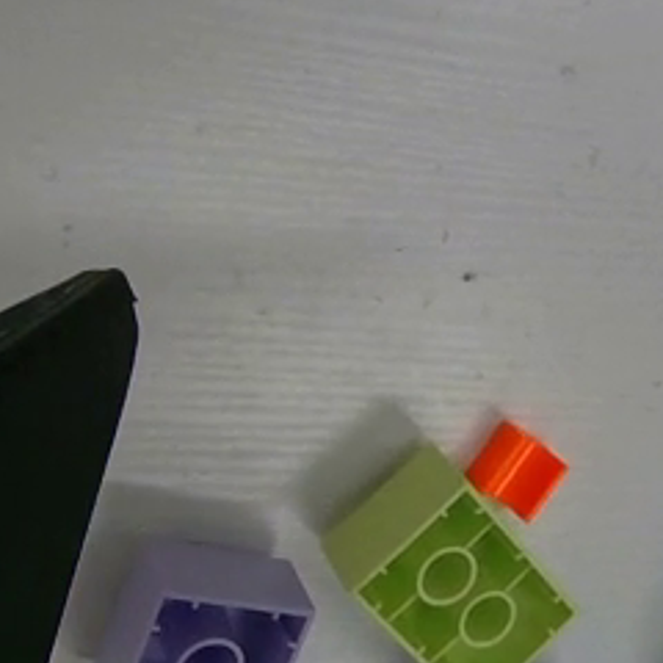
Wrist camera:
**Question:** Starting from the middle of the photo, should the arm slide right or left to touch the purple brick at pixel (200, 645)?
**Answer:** left

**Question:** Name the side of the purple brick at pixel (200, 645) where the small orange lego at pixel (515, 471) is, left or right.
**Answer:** right

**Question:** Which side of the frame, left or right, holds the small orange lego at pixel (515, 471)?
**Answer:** right

